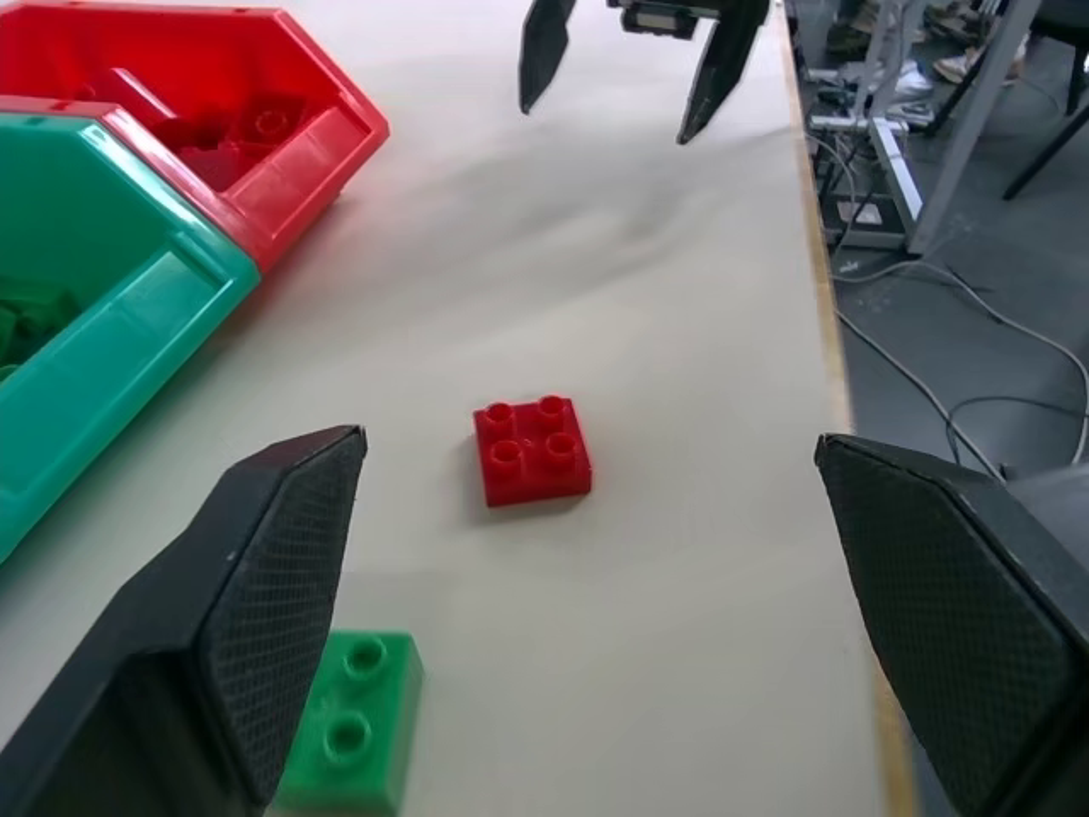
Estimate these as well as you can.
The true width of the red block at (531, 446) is 0.031 m.
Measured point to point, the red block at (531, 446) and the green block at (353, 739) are 0.093 m apart.
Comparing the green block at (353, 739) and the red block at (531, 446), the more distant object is the red block.
